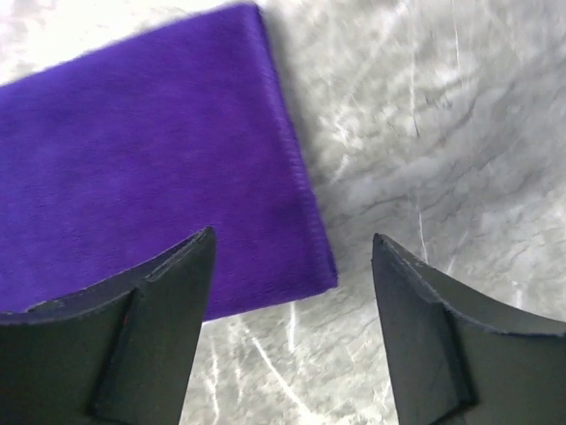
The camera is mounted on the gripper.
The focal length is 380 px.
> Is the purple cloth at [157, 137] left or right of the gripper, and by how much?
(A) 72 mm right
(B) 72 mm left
B
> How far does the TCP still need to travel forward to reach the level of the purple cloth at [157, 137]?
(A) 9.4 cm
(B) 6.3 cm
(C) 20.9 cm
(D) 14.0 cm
B
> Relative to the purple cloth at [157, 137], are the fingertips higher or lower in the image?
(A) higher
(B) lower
B
